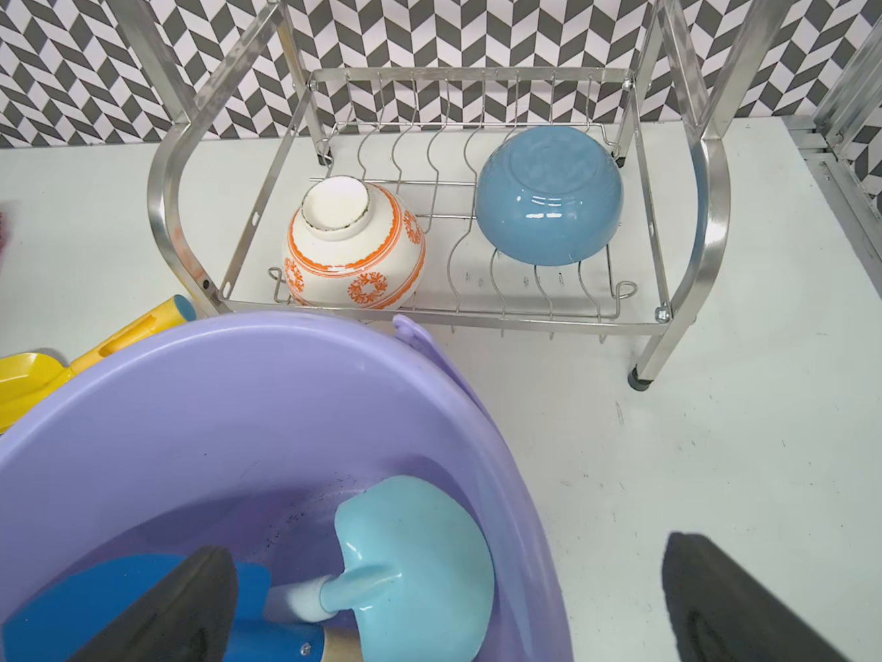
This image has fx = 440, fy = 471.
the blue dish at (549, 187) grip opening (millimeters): 102
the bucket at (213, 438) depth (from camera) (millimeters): 205
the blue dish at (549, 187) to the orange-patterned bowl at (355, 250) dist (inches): 5.5
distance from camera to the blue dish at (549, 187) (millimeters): 309
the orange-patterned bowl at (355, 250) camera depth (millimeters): 295
